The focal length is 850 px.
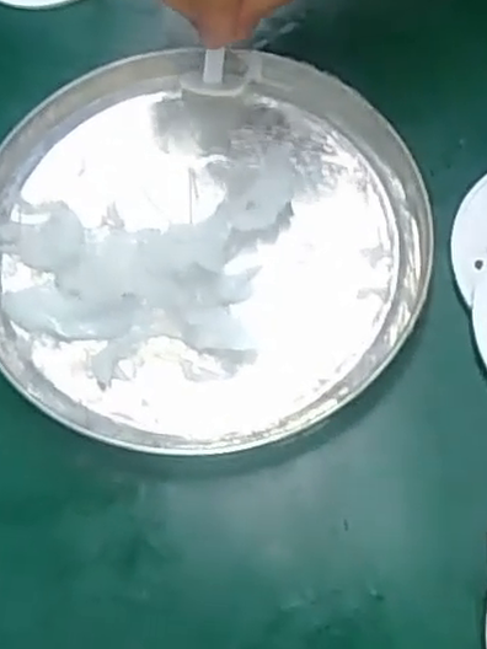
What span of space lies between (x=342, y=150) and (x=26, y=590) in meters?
0.151

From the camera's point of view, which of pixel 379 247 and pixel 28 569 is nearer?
pixel 28 569

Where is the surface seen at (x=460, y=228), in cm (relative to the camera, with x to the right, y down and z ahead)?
(6.1, -2.7, 24.0)

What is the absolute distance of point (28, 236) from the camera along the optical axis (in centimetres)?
24.4

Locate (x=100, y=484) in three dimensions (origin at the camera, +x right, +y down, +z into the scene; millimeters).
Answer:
(-37, 41, 221)

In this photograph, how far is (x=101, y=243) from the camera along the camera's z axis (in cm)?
23.9

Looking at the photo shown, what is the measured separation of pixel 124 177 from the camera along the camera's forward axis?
0.836 ft

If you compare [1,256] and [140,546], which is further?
[1,256]

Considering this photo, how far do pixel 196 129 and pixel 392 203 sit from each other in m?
0.066

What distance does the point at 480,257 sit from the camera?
23.4cm

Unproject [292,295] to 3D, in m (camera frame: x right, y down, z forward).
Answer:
(0.013, -0.008, 0.239)

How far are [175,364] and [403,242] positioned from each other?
73 mm

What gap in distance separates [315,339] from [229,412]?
0.031 metres

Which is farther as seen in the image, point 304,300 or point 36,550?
point 304,300

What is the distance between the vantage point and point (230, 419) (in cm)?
22.2

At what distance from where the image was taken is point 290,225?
0.822 feet

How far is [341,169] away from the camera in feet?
0.835

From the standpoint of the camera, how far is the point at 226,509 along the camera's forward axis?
220 mm

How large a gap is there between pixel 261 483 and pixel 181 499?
0.82 inches

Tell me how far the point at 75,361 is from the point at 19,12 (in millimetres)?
134

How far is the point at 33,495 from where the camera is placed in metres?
0.219
